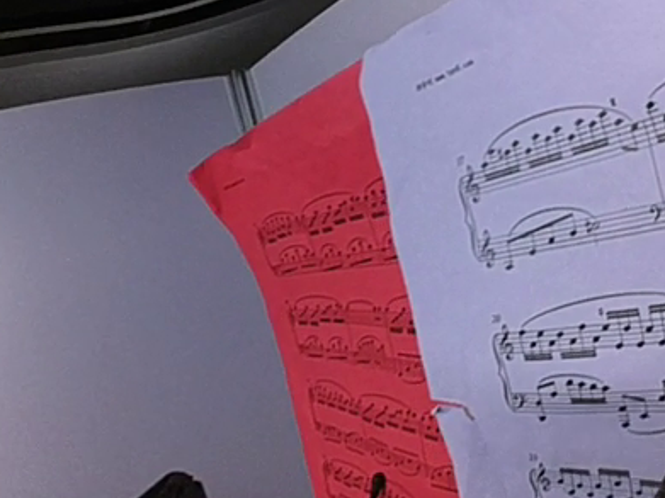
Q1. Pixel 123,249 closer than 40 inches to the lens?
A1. Yes.

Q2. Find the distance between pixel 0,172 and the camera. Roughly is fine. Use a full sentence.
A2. The depth at pixel 0,172 is 27 inches.

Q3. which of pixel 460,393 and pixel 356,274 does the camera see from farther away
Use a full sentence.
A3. Comparing pixel 356,274 and pixel 460,393, the more distant object is pixel 356,274.

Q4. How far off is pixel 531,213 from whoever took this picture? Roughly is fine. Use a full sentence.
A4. The depth of pixel 531,213 is 6 inches.

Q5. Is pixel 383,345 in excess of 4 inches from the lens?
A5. Yes.

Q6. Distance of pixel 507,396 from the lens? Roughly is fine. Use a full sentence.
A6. The camera sees pixel 507,396 at a depth of 7 inches.

